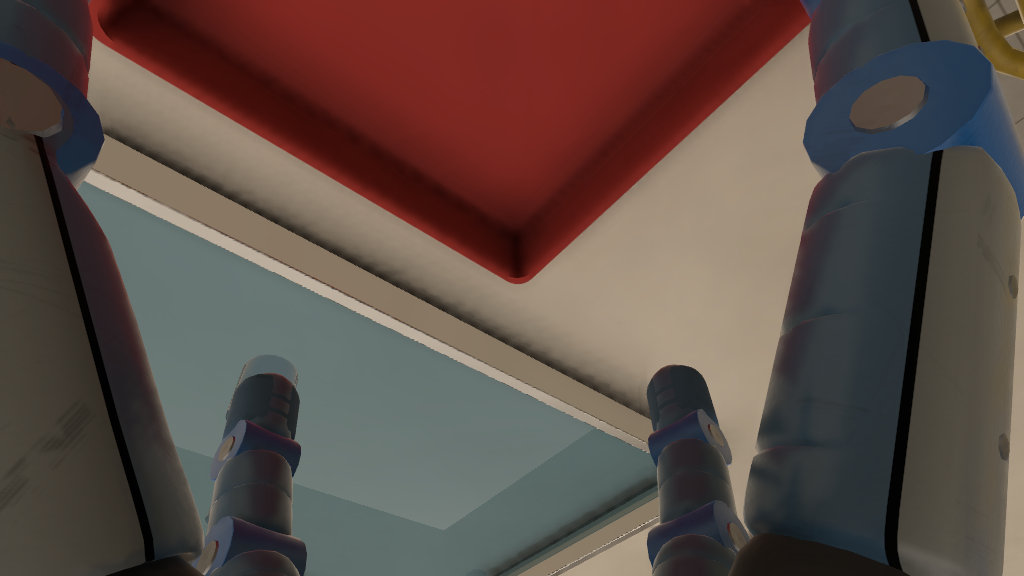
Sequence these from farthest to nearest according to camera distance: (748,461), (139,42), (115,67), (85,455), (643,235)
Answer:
(748,461) → (643,235) → (115,67) → (139,42) → (85,455)

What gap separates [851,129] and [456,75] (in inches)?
12.51

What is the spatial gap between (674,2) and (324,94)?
0.691 ft

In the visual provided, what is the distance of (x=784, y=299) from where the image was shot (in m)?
0.502

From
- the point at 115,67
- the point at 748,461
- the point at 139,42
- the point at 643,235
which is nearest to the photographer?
the point at 139,42

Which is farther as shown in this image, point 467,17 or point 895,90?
point 467,17

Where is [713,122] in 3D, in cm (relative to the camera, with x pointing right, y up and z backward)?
(13.2, 10.9, -38.8)

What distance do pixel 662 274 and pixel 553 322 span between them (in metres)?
0.099

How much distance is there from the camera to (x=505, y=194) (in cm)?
41.1

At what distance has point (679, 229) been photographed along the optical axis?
0.446 meters

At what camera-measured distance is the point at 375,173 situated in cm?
36.5

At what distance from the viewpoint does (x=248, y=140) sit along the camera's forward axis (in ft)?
1.238

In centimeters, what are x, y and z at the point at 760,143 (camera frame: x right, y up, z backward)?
(16.8, 9.8, -40.1)

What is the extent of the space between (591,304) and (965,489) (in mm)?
451

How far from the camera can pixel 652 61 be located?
355 mm

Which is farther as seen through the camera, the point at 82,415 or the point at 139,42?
the point at 139,42

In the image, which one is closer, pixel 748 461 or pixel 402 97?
pixel 402 97

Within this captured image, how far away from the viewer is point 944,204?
0.173 feet

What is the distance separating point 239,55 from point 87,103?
1.041ft

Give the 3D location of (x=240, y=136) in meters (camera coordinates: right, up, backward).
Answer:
(-0.172, 0.096, -0.375)

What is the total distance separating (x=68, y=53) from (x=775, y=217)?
45.2 centimetres

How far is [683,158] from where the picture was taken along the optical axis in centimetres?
40.5

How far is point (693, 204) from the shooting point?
0.431m
